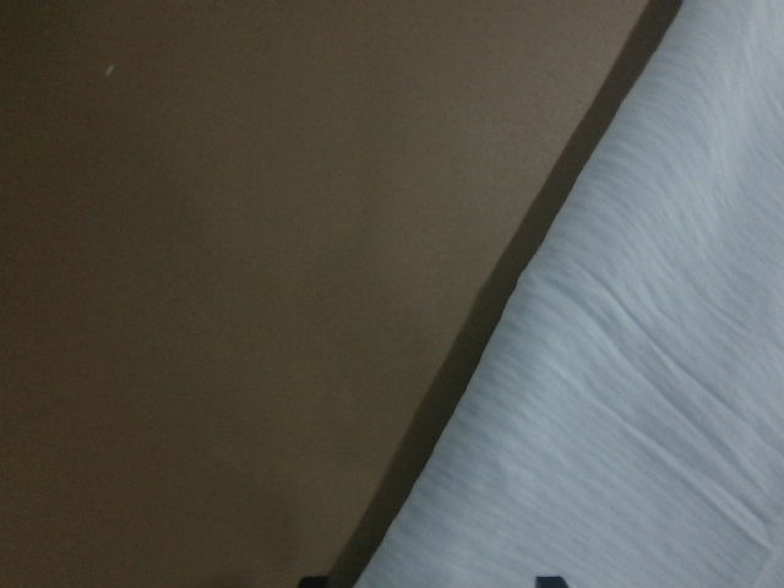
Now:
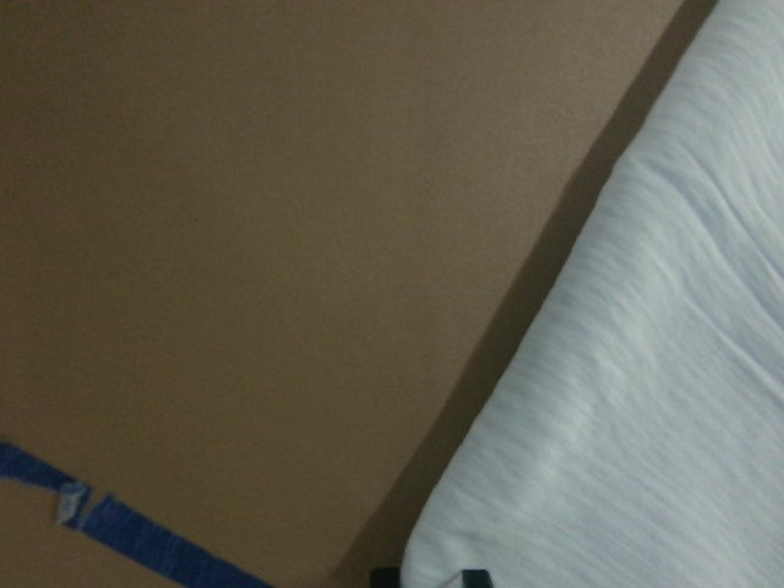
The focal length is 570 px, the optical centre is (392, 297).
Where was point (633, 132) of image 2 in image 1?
[531, 255]
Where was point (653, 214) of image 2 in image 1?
[553, 327]
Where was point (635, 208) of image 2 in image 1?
[535, 324]
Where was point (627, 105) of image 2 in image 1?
[524, 232]
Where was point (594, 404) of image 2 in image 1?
[510, 504]
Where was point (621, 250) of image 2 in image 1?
[525, 363]
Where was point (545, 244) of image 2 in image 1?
[455, 363]
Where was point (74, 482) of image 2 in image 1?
out of view
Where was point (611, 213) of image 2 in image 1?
[513, 331]
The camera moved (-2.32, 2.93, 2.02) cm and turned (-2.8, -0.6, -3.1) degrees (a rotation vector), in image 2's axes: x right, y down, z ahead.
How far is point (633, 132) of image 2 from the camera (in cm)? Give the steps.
In image 1: (531, 255)
Lens distortion: small
Without the rotation = (531, 255) rotated by (2.8, 0.6, 3.1) degrees = (541, 235)
Shift in y = 235 − 132 = 103 px
Pixels from centre = 235 − 297 = -62 px
Depth = (focal length × move down − pixels from centre × move ahead) / shift = (570 × 2.93 − (-62) × 2.02) / 103 = (1670.1 − (-125.24)) / 103 = 1795.34 / 103 = 17.4 cm
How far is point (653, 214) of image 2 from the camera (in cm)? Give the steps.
In image 1: (553, 327)
Lens distortion: small
Without the rotation = (553, 327) rotated by (2.8, 0.6, 3.1) degrees = (558, 308)
Shift in x = 558 − 653 = -95 px
Pixels from centre = 558 − 392 = 166 px
Depth = (focal length × move right − pixels from centre × move ahead) / shift = (570 × (-2.32) − 166 × 2.02) / (-95) = (-1322.4 − 335.32) / (-95) = -1657.72 / (-95) = 17.4 cm
